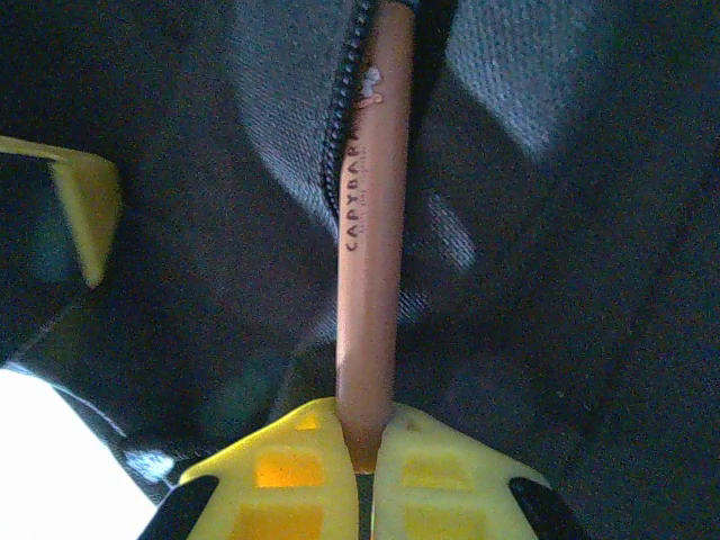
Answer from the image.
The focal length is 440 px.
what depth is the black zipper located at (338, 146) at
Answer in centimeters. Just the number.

7.6

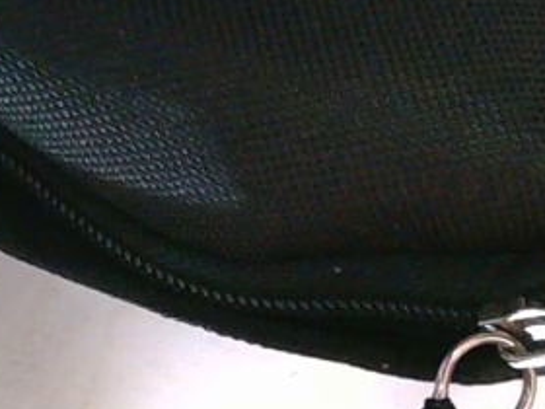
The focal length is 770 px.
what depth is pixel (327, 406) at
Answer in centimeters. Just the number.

20.4

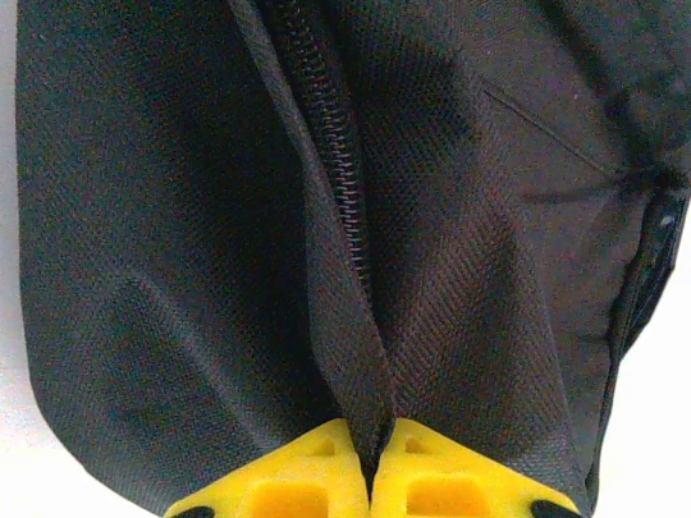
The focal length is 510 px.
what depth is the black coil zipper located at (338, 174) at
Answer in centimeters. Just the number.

9.9

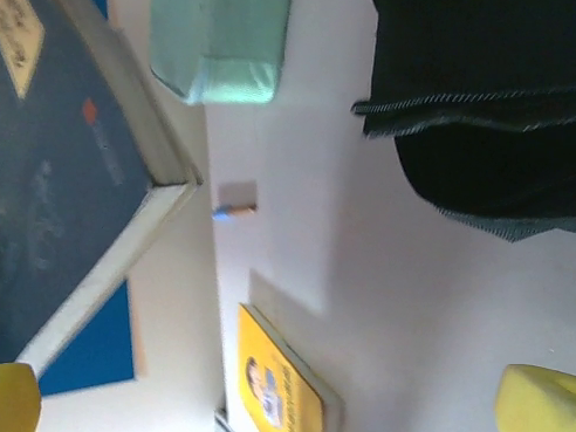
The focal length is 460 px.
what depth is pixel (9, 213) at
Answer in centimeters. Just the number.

16.3

